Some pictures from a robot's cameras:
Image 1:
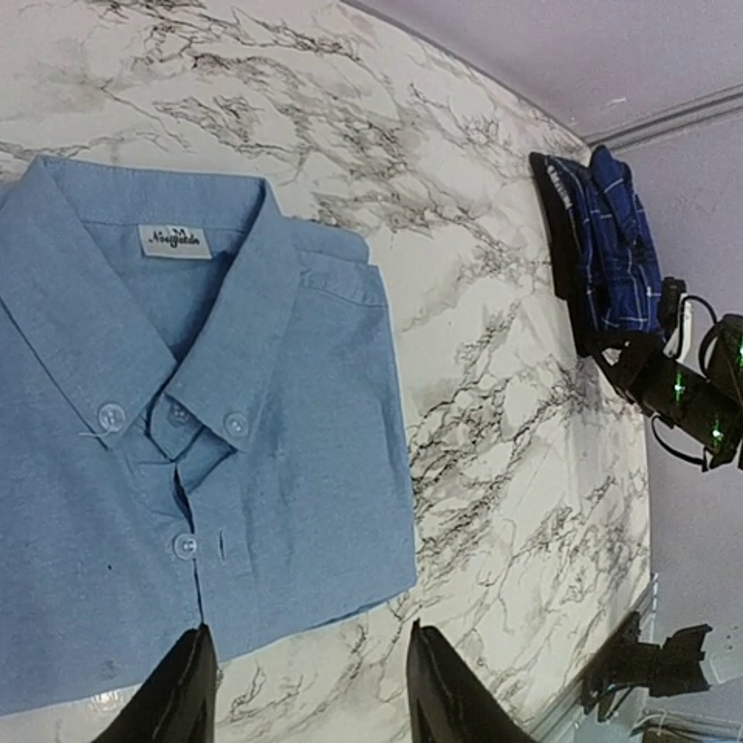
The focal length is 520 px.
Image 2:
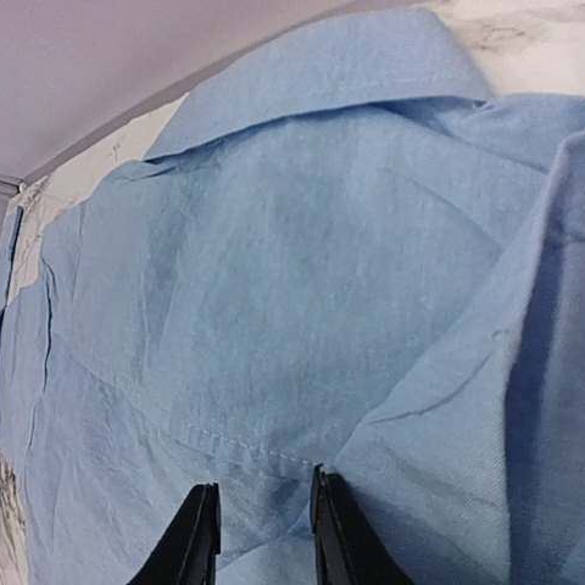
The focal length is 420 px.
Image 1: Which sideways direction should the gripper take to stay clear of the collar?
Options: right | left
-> right
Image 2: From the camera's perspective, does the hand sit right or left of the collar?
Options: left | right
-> left
